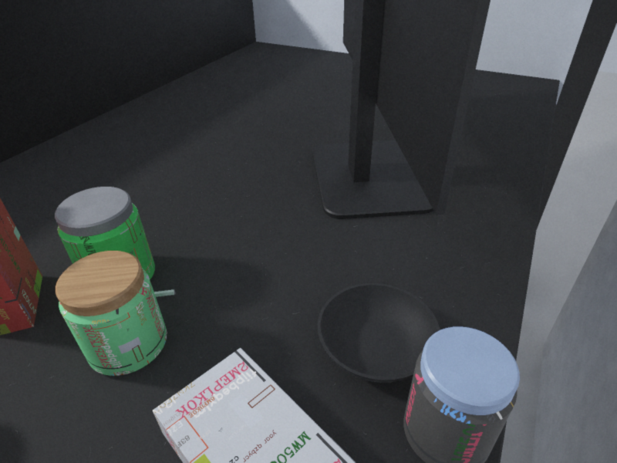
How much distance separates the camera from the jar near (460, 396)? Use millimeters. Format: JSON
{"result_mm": 294}
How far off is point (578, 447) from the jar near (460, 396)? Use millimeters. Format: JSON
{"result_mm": 823}
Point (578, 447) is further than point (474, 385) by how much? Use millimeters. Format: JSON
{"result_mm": 595}
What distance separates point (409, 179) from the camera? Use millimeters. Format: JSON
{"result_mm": 688}
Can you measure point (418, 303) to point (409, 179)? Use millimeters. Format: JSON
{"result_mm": 283}
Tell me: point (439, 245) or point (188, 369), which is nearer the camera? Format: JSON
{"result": "point (188, 369)"}
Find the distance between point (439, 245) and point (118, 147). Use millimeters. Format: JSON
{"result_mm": 604}
